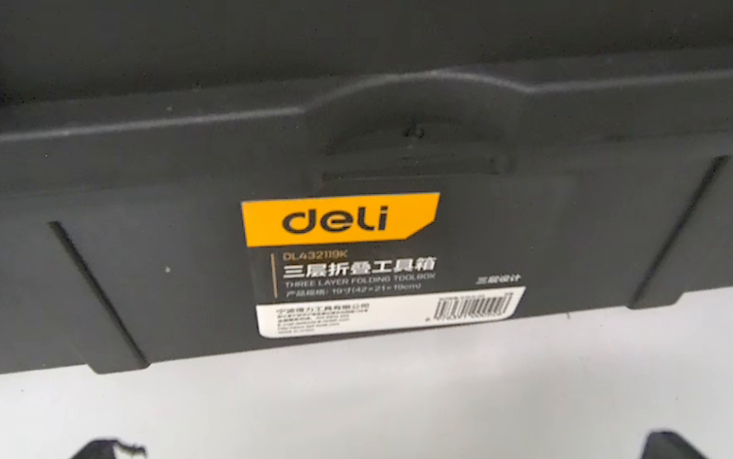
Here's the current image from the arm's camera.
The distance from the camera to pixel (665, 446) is 93mm.
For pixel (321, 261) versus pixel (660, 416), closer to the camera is pixel (321, 261).
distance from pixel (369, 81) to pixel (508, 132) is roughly 32mm
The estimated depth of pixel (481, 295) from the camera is 186mm.
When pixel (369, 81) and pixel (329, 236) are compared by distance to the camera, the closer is pixel (369, 81).
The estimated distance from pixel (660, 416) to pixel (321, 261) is 124mm.
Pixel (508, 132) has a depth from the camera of 116mm.
